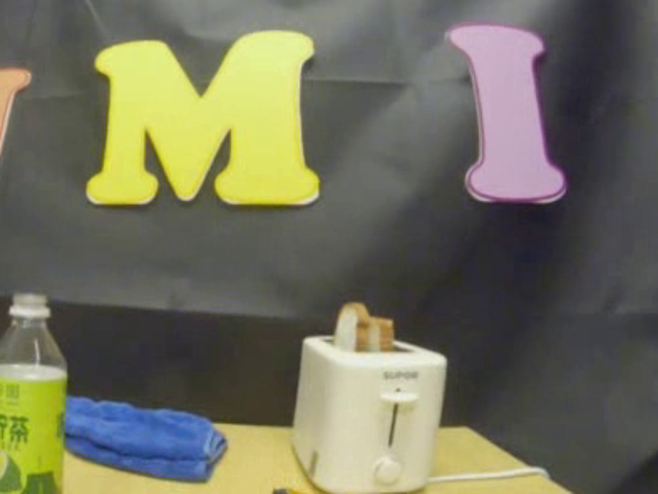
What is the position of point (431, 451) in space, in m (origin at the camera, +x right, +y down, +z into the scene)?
(0.119, 0.228, 0.511)

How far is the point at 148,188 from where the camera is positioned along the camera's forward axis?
0.781m

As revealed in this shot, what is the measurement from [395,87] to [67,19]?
24.72 inches

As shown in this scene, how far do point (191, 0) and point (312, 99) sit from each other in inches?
12.63

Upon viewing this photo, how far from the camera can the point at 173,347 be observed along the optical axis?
2.444ft

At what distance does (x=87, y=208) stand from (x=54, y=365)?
48.8 centimetres

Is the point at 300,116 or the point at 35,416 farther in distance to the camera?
the point at 300,116

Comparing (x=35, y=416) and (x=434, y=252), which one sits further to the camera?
(x=434, y=252)

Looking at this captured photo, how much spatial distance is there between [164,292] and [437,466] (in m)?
0.468

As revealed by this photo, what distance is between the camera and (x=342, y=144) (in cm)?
77.0

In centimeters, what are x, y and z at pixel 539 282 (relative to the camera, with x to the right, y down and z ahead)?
(30.8, 5.2, 72.7)

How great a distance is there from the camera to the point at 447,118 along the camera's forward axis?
2.471 feet

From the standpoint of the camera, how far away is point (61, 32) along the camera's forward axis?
2.790ft

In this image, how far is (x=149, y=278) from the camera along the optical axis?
755 mm

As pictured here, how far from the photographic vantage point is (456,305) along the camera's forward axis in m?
0.739

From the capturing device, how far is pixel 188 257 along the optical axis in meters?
0.758

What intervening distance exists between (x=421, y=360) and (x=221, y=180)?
43.1cm

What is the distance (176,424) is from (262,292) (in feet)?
0.785

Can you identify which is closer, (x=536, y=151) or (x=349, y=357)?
(x=349, y=357)

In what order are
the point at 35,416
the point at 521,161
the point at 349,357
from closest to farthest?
the point at 35,416 < the point at 349,357 < the point at 521,161

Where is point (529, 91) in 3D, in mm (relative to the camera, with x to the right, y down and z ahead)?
(317, -252, 735)

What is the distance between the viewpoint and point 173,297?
29.49 inches

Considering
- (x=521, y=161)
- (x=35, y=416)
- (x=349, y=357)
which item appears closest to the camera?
(x=35, y=416)
